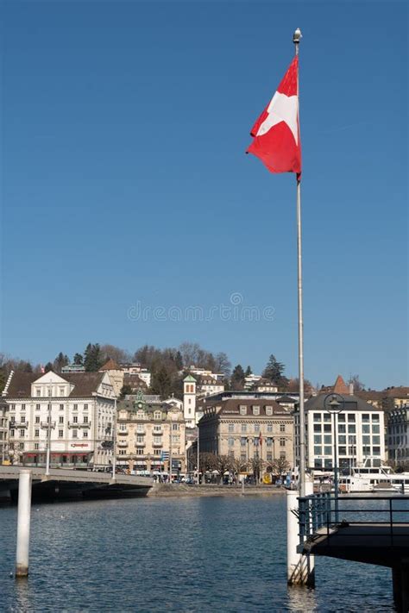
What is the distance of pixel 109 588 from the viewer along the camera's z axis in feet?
129

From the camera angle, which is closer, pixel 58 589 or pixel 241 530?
pixel 58 589

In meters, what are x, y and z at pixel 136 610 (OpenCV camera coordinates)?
(-2.56, 11.50, 33.75)

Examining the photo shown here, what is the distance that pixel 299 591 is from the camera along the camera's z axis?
113 feet

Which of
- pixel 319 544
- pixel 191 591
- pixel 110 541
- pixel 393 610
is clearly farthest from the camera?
pixel 110 541

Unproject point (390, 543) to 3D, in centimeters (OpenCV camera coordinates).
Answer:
(574, 732, 2758)

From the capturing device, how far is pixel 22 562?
136 feet

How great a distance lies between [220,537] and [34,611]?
33.4m

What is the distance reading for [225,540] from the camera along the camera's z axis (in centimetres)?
6338

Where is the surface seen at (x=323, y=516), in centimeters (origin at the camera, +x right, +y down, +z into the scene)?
(437, 775, 3288)

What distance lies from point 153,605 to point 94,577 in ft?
29.4

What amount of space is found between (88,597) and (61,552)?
18.4 m

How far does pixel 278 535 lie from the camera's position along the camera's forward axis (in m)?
66.2

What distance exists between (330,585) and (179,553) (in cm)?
1758

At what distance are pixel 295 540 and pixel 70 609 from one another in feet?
31.7

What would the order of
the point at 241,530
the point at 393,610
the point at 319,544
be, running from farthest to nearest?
the point at 241,530
the point at 393,610
the point at 319,544

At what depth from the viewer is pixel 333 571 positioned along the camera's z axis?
4375cm

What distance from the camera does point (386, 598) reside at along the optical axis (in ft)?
116

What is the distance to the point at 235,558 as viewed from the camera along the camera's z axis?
2014 inches

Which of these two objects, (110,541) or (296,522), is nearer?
(296,522)

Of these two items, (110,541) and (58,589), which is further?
(110,541)

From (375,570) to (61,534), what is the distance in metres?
30.3

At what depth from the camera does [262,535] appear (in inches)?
2616
